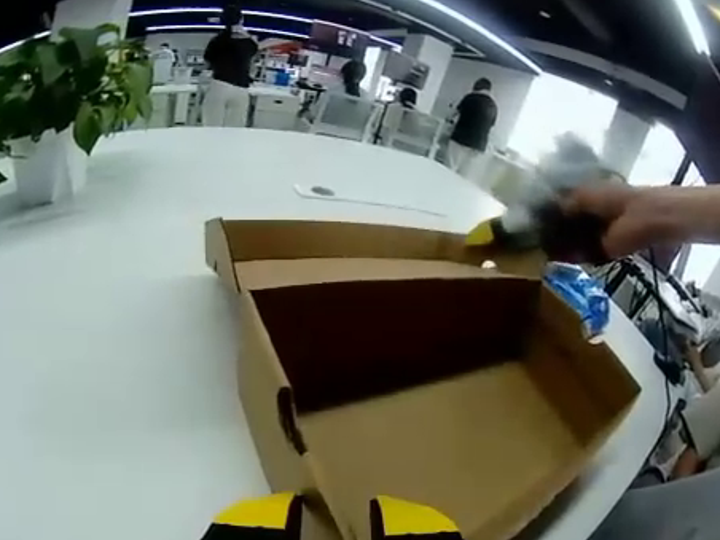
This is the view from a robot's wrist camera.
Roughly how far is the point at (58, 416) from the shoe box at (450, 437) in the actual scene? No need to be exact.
~27 cm
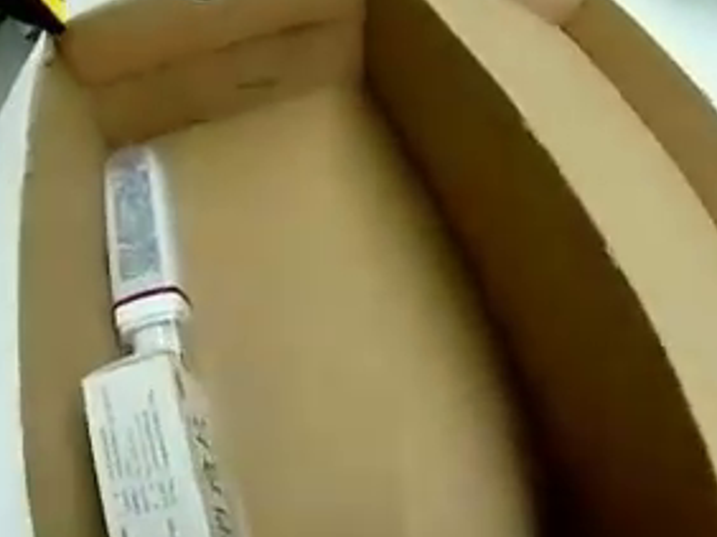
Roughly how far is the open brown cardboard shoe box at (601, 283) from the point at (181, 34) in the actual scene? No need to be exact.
~20 cm
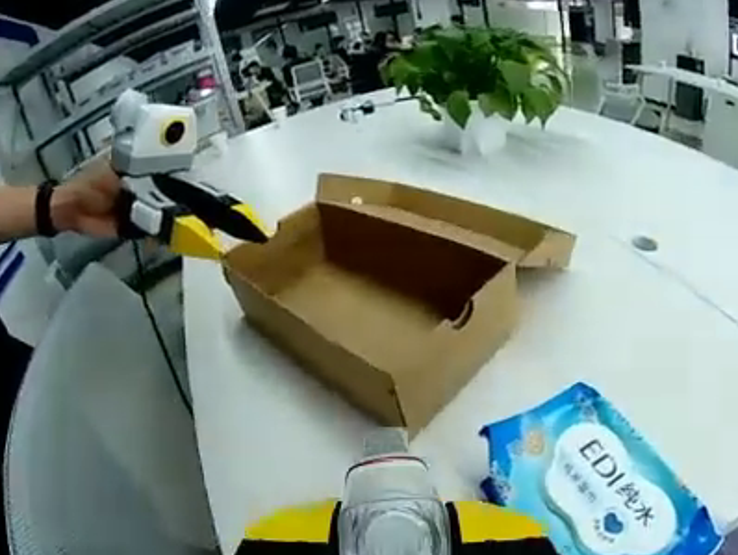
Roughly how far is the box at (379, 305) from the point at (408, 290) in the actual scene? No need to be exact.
~4 cm
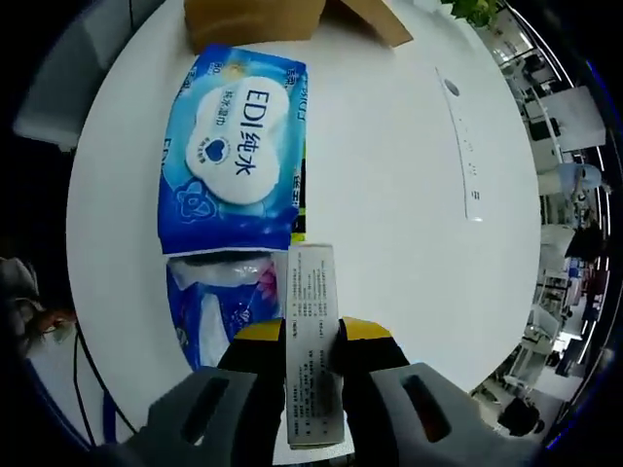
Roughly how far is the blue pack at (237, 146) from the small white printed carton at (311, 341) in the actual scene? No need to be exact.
~13 cm
